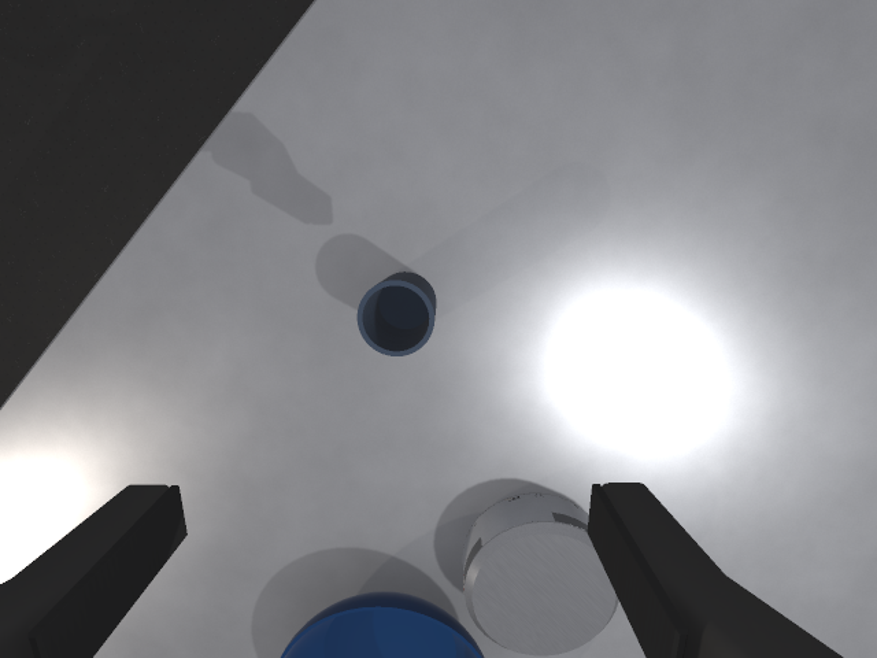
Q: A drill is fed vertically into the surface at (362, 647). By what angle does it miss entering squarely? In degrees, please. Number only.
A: 0
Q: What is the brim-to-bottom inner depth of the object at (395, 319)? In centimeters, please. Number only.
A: 4.5
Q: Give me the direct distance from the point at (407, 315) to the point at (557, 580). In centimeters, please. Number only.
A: 16.2
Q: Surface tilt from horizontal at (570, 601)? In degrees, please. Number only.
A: 0
